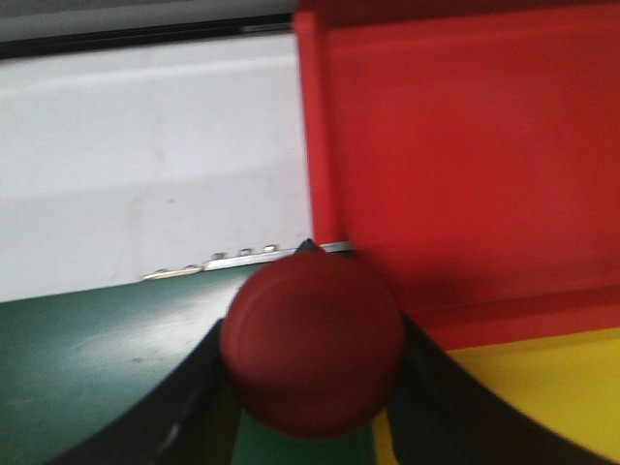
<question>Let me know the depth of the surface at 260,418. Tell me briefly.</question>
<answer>Its depth is about 3.7 inches.</answer>
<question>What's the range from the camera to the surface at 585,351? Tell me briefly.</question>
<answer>12.2 inches.</answer>
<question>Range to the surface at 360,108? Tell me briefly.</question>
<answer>It's about 13.5 inches away.</answer>
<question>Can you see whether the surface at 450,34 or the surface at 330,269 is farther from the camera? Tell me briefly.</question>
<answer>The more distant is the surface at 450,34.</answer>
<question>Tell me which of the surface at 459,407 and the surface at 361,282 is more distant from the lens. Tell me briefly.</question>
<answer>Looks like the surface at 361,282.</answer>
